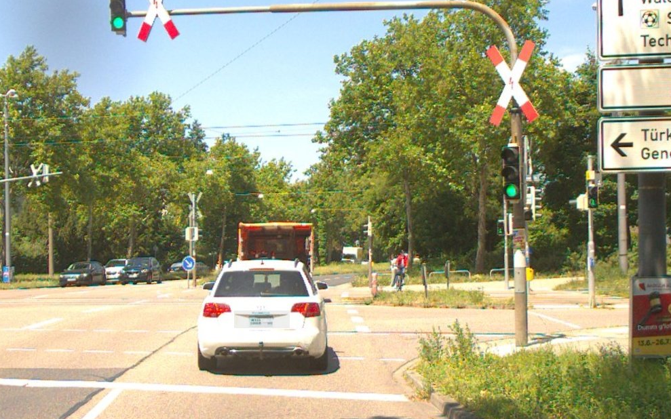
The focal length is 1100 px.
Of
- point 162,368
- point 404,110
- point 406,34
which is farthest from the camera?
point 404,110

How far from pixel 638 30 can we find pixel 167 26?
924cm

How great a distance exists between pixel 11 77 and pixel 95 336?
170 feet

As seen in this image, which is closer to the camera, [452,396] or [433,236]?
[452,396]

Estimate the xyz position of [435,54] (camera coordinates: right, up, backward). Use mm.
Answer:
(4862, 7220, -54377)

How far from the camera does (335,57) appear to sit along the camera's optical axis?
65889mm

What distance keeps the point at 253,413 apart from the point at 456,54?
45.4m

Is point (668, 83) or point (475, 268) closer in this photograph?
point (668, 83)

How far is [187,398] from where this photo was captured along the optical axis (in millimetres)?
11744

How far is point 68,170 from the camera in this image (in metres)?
69.3

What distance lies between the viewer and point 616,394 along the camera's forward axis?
9.42 m

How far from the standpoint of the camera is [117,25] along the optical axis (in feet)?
63.5

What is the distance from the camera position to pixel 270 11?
18.9 m

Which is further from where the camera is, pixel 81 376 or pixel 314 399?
pixel 81 376

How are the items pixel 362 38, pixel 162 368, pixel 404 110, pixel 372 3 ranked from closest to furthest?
1. pixel 162 368
2. pixel 372 3
3. pixel 404 110
4. pixel 362 38

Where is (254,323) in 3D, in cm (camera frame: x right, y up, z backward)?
(-102, -135, -1360)

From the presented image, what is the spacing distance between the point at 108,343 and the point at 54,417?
337 inches

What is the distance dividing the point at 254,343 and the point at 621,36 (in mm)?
5532

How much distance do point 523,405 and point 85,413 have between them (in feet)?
13.6

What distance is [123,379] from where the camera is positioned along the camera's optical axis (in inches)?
533

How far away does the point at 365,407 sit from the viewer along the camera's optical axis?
36.5ft

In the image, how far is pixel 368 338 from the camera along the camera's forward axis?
62.8 feet

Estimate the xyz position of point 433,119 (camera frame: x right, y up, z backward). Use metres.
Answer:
(5.07, 4.43, -57.42)
